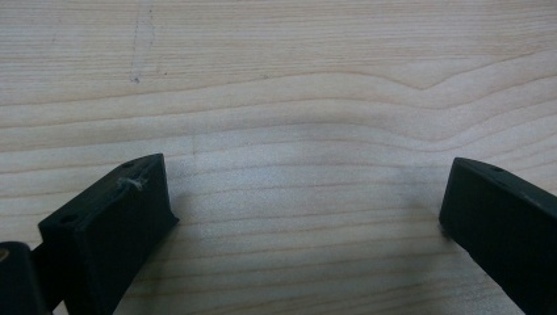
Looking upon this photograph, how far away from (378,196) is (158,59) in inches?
4.37

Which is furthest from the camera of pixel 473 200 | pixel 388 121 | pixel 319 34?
pixel 319 34

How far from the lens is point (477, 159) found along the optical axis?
4.25 inches

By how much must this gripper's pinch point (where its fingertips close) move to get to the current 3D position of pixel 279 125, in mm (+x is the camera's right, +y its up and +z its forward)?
(-9, 20, 1)

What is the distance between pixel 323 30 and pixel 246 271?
112 mm

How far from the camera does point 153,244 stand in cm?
7.7

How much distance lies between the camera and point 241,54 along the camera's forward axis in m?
0.130

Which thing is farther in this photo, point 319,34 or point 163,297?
point 319,34

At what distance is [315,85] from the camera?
123 mm

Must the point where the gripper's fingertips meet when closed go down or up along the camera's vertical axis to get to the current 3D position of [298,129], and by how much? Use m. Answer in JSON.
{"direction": "up", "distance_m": 0.019}

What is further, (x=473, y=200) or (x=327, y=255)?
(x=327, y=255)

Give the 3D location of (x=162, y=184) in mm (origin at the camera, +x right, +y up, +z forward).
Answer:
(-33, -8, 82)

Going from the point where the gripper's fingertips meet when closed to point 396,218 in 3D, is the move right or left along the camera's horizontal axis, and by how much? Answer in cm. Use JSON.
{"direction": "right", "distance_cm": 3.1}

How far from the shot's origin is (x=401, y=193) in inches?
4.03

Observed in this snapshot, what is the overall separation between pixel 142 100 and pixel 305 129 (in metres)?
0.069

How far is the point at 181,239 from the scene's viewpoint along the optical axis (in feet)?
0.314

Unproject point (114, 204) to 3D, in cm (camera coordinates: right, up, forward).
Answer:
(-3.7, -1.0, 6.4)

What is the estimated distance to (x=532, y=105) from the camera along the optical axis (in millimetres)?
118

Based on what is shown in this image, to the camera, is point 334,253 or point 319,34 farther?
point 319,34

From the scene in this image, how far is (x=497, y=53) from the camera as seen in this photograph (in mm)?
130

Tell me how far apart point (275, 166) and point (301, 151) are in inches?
0.46

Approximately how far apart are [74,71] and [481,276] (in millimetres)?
177

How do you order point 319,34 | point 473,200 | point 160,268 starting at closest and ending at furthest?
point 473,200, point 160,268, point 319,34

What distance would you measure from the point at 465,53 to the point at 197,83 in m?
0.123

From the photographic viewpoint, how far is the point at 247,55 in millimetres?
130

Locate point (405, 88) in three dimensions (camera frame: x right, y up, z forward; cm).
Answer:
(5.4, 3.0, 12.2)

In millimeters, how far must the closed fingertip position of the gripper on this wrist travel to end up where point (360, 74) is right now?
53
